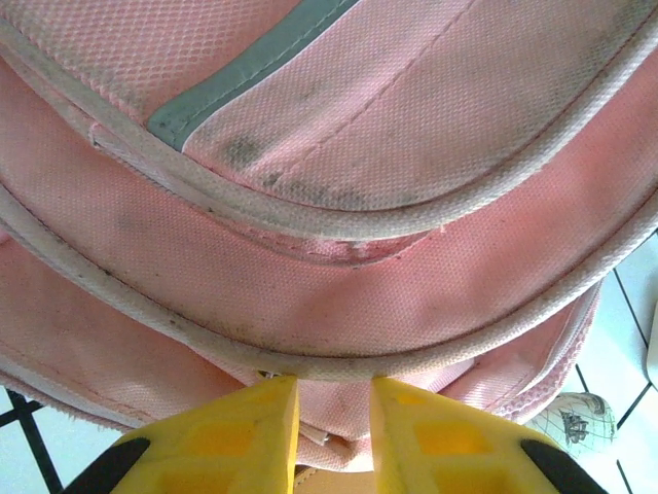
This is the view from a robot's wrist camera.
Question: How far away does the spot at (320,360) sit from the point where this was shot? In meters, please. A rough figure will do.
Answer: 0.10 meters.

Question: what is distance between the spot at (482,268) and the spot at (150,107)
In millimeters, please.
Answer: I'd say 83 millimeters.

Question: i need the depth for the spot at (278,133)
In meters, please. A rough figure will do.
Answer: I'd say 0.08 meters.

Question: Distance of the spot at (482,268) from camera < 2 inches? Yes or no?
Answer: no

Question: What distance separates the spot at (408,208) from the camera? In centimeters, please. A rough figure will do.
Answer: Its depth is about 9 centimeters.

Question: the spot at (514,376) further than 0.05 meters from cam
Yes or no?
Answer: yes

